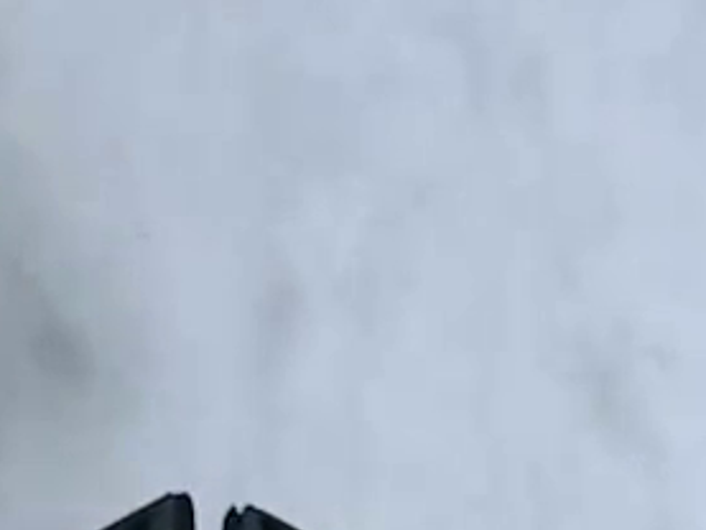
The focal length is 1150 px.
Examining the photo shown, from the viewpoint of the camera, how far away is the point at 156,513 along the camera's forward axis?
12.0 cm

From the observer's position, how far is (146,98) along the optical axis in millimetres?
143

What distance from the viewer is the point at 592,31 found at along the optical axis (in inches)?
5.74

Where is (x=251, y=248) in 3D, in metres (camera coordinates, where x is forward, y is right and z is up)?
(0.146, -0.013, 0.002)

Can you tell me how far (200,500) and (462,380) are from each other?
3.8cm

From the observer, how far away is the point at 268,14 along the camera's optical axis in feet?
0.469

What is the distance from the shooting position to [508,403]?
150 mm

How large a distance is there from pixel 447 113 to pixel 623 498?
0.056 metres

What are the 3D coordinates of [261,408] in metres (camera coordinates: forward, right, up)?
(0.148, -0.012, -0.019)

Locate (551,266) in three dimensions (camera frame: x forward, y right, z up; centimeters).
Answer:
(14.8, 2.5, 0.0)

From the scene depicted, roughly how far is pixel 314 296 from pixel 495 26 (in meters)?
0.040

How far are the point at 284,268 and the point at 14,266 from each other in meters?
0.034

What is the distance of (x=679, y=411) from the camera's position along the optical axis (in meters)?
0.152

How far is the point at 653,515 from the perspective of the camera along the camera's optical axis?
153 millimetres

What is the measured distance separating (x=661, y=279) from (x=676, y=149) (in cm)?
1.6

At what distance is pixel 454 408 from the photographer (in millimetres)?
150

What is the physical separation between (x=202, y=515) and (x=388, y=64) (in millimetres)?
63

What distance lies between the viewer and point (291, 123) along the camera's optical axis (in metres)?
0.144
